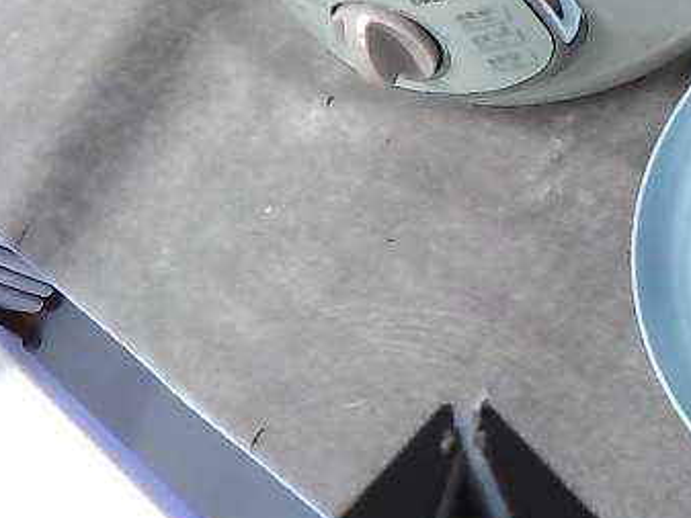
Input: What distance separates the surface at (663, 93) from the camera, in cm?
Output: 34.0 cm
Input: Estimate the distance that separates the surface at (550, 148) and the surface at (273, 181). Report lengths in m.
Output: 0.144 m
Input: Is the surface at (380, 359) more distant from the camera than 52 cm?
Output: nope
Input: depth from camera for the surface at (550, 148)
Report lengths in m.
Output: 0.363 m
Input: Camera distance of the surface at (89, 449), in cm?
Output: 45.8 cm
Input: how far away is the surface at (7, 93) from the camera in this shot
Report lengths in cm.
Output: 60.6 cm
